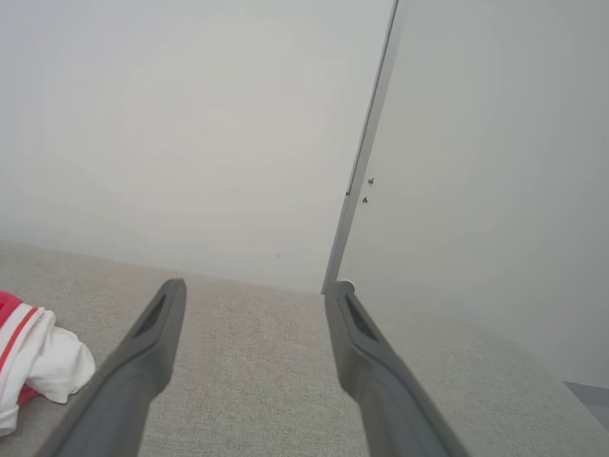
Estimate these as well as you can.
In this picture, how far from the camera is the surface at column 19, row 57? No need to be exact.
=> 50 centimetres.
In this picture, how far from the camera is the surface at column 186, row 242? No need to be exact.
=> 66 centimetres.
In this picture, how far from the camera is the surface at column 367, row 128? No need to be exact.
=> 62 centimetres.
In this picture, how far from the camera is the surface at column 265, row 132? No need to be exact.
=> 60 centimetres.
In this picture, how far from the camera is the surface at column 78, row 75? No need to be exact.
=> 53 centimetres.
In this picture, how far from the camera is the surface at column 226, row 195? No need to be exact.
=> 63 centimetres.
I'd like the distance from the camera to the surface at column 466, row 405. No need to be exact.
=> 34 centimetres.
